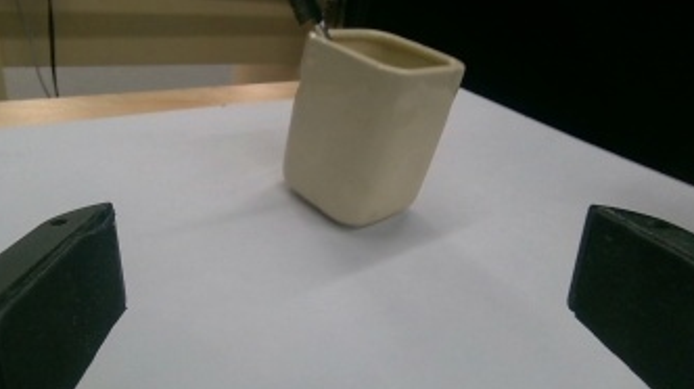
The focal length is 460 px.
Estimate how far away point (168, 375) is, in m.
0.190
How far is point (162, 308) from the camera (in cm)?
22.1
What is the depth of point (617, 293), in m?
0.082
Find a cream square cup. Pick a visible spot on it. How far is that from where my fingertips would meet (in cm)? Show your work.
Where the fingertips would meet: at (339, 221), depth ≈ 11.2 cm
Cream square cup: at (381, 82), depth ≈ 24.4 cm
Ahead = object depth - fingertip depth = 24.4 - 11.2 = 13.2 cm
Right of the fingertips ≈ 3.5 cm
Down from the fingertips ≈ -7.2 cm
Straight-line distance = √(ahead² + right² + down²) = √(13.2² + 3.5² + (-7.2)²) = 15.4 cm
